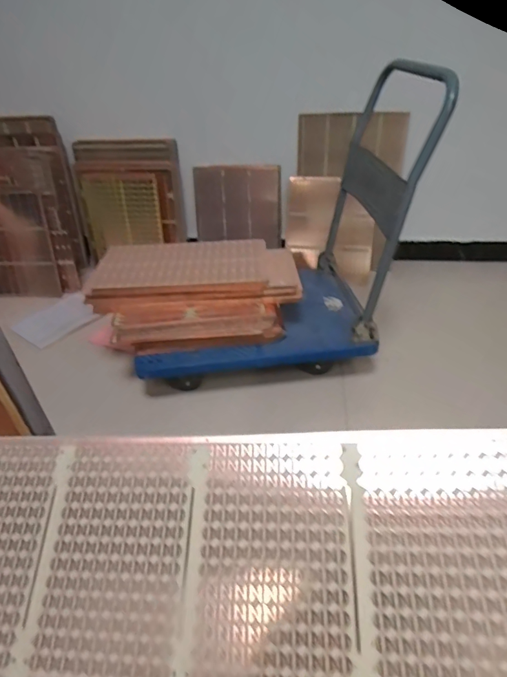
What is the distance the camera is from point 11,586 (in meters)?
0.311

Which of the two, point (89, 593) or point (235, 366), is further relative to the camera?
point (235, 366)

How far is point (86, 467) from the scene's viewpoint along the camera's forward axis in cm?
34.3

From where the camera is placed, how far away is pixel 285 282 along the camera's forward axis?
1.145 metres

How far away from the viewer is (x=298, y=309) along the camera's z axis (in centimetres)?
131.5

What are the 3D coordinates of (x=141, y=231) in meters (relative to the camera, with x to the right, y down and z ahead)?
(-0.445, -0.424, 1.711)

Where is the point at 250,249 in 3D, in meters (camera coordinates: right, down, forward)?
(-0.010, -0.265, 1.279)

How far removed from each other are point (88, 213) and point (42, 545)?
162.6 centimetres

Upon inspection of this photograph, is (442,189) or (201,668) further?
(442,189)

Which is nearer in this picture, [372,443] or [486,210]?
[372,443]

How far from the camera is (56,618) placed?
0.296m

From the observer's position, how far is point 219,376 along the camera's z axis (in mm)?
1262

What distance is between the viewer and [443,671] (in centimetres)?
24.4

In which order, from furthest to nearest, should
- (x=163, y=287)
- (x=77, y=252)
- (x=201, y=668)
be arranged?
1. (x=77, y=252)
2. (x=163, y=287)
3. (x=201, y=668)

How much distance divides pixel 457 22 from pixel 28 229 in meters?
1.754

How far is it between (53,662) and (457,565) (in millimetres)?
270

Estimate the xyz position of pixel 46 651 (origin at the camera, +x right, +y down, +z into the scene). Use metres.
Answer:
(-0.139, 0.210, 0.288)

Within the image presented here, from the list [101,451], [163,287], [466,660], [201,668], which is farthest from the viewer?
[163,287]

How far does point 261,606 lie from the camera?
278mm

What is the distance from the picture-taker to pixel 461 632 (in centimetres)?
25.0

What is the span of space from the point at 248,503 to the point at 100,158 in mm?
1623

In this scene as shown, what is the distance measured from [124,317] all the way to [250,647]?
974 millimetres

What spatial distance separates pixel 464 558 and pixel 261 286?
0.929 meters
